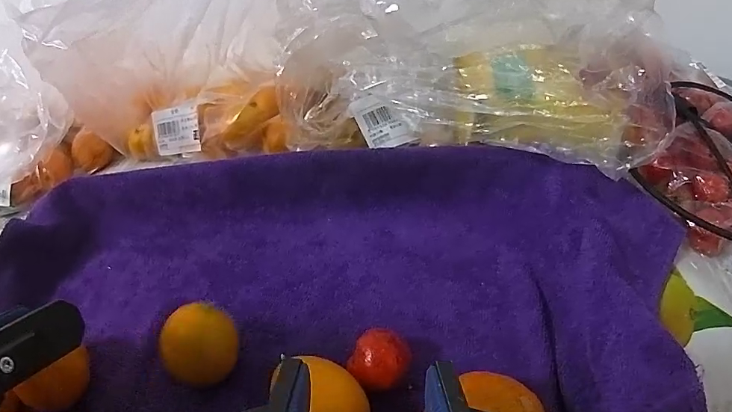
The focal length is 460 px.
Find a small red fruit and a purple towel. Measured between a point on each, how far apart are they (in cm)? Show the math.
Small red fruit: pixel (380, 360), depth ≈ 16.4 cm
Purple towel: pixel (526, 265), depth ≈ 20.6 cm
Offset in the image plane ≈ 7.7 cm
Depth offset = 20.6 - 16.4 = 4.2 cm
Distance = √(offset in the image plane² + depth offset²) = √(7.7² + 4.2²) = 8.8 cm
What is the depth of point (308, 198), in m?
0.25
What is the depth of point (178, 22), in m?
0.24
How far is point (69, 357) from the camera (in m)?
0.18
